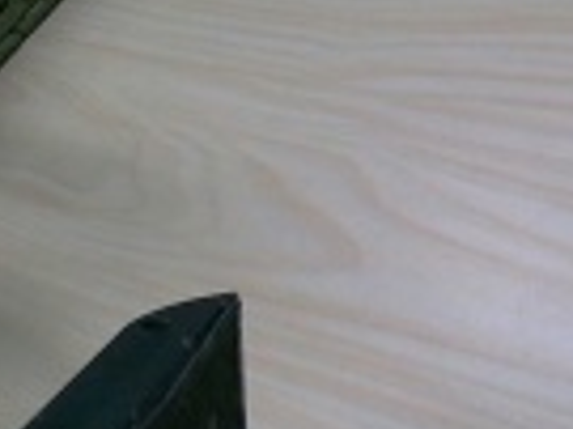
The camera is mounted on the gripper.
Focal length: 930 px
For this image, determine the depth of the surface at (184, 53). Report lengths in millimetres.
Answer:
350 millimetres
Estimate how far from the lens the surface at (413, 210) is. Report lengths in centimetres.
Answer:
23.4 centimetres
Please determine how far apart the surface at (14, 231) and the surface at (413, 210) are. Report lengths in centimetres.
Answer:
16.2 centimetres
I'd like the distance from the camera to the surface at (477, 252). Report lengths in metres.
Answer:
0.213 metres
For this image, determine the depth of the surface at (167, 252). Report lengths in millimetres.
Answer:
281 millimetres
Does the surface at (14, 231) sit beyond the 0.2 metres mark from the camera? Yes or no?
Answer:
yes
